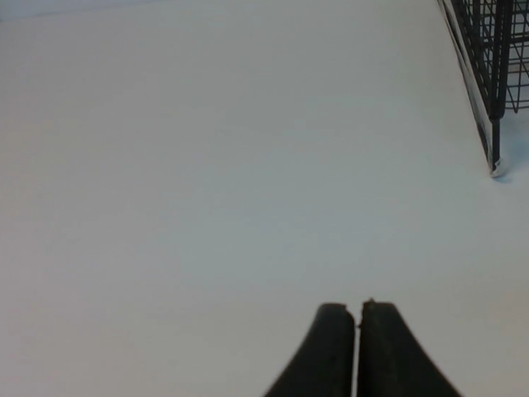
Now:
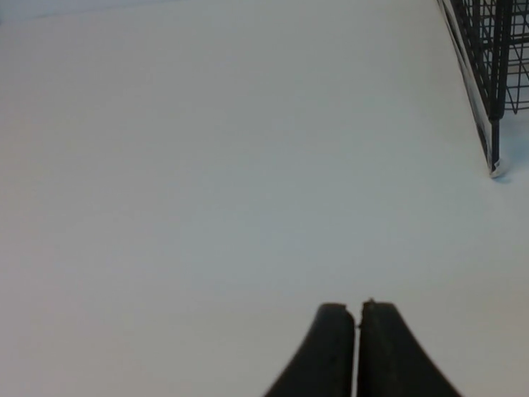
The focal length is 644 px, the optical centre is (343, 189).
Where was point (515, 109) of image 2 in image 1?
[515, 108]
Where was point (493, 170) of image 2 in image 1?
[494, 169]
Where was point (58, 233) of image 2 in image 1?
[56, 233]
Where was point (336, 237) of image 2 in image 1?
[336, 237]
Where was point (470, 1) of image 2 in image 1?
[470, 0]
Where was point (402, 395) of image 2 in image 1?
on the gripper
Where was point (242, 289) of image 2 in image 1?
[242, 289]
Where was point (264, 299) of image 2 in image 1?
[264, 299]
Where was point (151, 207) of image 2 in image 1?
[150, 207]
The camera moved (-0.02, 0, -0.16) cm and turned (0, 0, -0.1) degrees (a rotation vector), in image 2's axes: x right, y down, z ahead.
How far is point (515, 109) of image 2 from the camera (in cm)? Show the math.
Match in image 1: (515, 108)
Lens distortion: small
Corrected for the turn = (515, 108) rotated by (0, 0, 0.1) degrees = (515, 108)
Shift in y = 108 − 109 = -1 px, too small to triangulate
Depth ≈ 39.4 cm
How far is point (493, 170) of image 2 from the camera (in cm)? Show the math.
Match in image 1: (494, 169)
Lens distortion: small
Corrected for the turn = (494, 169) rotated by (0, 0, 0.1) degrees = (494, 169)
Shift in x = 494 − 493 = 1 px, too small to triangulate
Depth ≈ 35.3 cm
